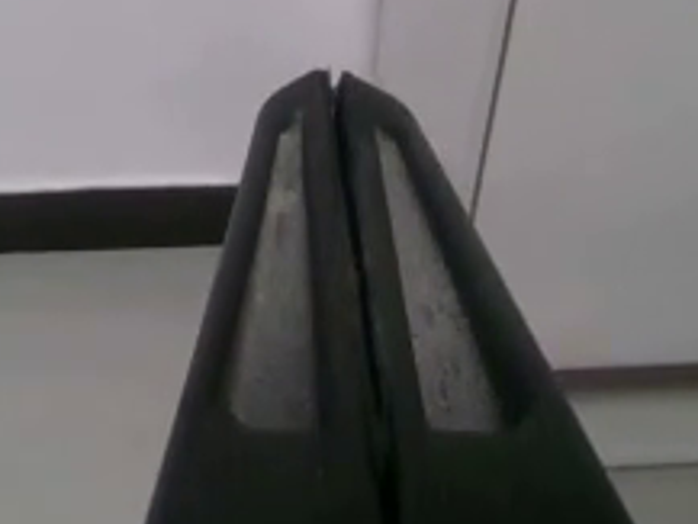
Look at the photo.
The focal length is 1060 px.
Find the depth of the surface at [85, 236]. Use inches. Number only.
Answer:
38.2
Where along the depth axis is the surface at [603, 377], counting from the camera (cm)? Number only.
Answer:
92.9
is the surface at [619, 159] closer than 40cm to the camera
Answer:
Nope
